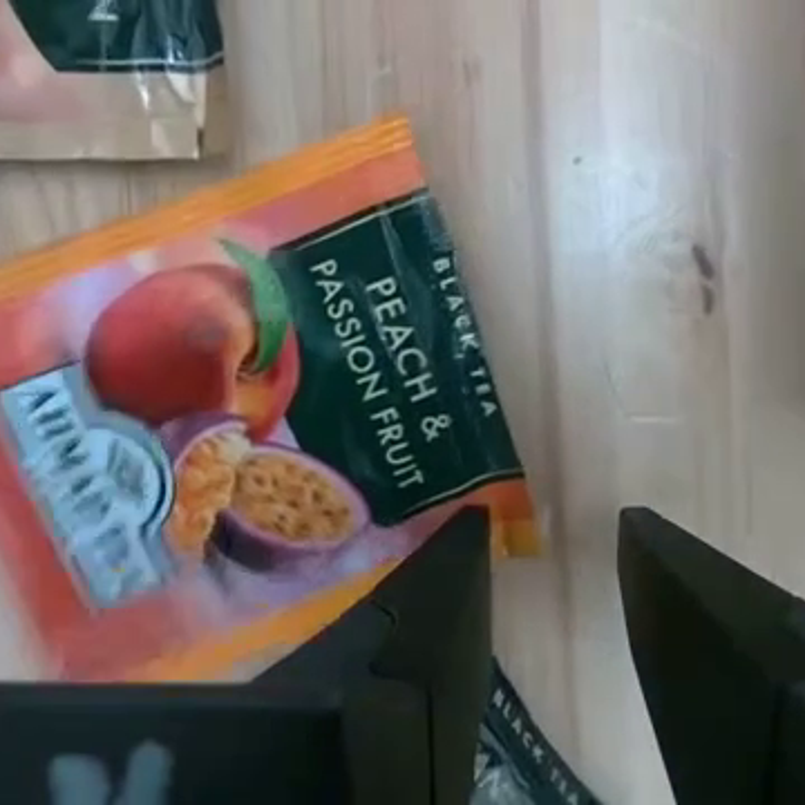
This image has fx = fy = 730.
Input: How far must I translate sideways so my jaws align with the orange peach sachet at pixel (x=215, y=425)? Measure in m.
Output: 0.049 m left.
